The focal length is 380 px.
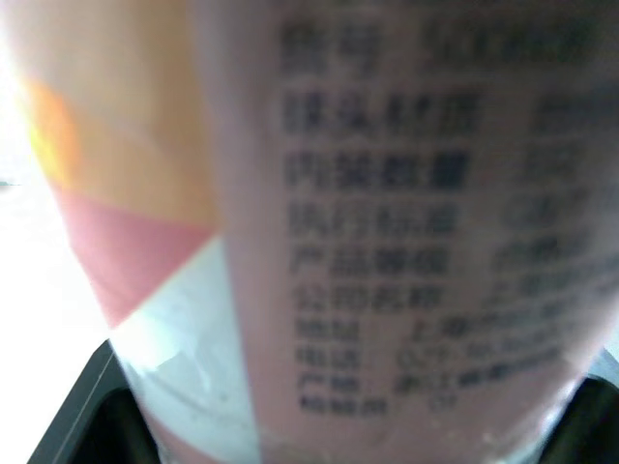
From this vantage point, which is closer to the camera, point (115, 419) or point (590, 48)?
point (590, 48)

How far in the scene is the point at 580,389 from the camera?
0.205ft

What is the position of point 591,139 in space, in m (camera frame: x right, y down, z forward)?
(0.026, -0.008, 0.034)

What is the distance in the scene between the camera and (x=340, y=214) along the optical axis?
0.137 ft

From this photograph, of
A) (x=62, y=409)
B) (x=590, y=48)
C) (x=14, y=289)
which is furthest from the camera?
(x=14, y=289)

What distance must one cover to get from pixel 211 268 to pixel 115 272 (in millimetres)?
14

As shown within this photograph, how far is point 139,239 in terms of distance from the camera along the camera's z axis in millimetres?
44

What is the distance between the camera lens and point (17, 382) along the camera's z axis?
151 millimetres

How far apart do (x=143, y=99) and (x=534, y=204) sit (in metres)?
0.038

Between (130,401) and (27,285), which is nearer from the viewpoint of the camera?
(130,401)

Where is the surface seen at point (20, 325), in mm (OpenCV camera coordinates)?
(-135, 43, 176)

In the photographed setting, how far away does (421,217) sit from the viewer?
0.136 feet

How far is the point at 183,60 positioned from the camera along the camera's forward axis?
0.031 meters

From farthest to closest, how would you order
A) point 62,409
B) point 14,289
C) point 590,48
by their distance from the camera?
point 14,289 → point 62,409 → point 590,48

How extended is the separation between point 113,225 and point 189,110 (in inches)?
0.73

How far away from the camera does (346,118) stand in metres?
0.036

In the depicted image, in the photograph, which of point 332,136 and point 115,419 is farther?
point 115,419

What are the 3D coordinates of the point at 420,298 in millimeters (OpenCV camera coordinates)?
(14, 8, 47)

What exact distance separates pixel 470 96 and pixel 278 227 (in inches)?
0.90

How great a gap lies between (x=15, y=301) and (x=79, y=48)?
209 mm

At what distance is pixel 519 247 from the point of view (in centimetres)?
4.0

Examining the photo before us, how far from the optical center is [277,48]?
0.032 m
